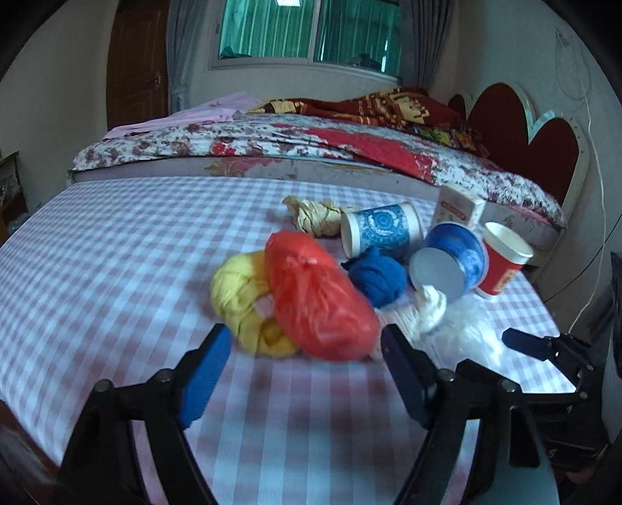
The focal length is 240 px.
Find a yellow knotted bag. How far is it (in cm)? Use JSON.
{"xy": [244, 299], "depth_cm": 16.8}
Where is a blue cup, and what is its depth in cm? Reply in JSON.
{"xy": [451, 260], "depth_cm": 19.5}
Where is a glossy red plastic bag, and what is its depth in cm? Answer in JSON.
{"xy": [319, 295], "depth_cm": 13.7}
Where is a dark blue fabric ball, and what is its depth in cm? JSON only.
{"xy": [377, 278], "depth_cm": 19.0}
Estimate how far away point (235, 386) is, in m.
0.152
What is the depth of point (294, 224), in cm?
33.0
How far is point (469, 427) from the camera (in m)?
0.122
